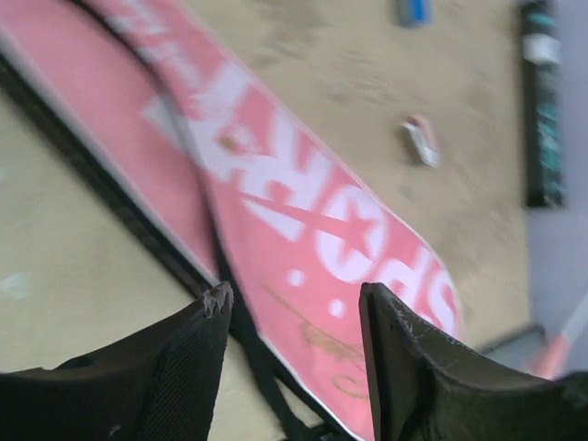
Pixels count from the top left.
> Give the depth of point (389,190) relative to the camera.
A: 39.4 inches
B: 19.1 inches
B
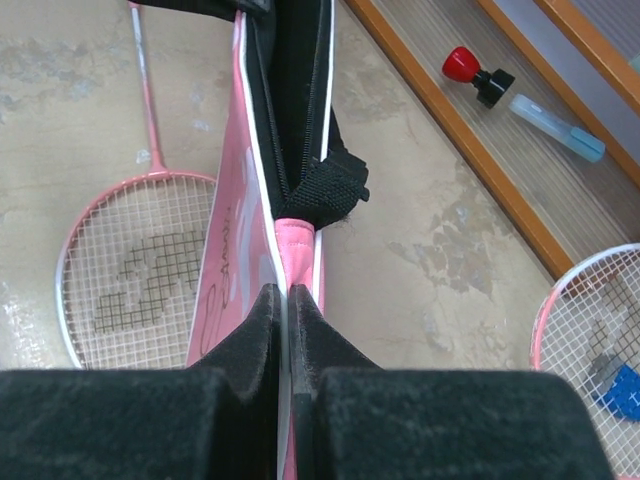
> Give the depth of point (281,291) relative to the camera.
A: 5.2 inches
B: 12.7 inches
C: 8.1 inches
A
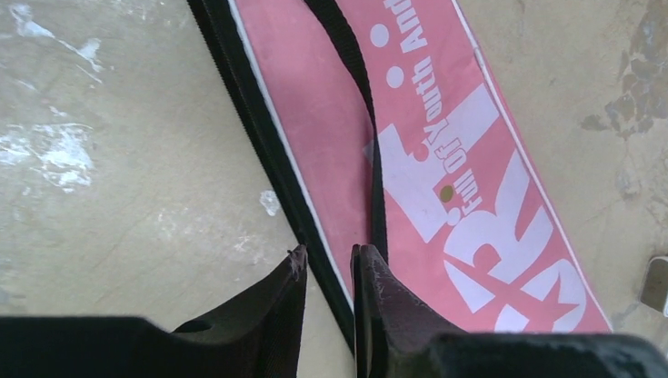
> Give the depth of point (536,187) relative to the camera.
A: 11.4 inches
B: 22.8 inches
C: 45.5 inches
A
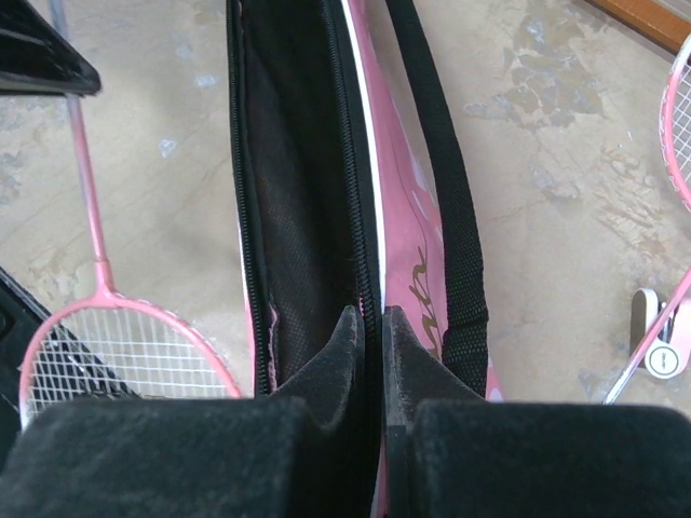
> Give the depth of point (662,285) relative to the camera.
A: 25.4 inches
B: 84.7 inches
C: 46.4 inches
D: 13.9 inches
D
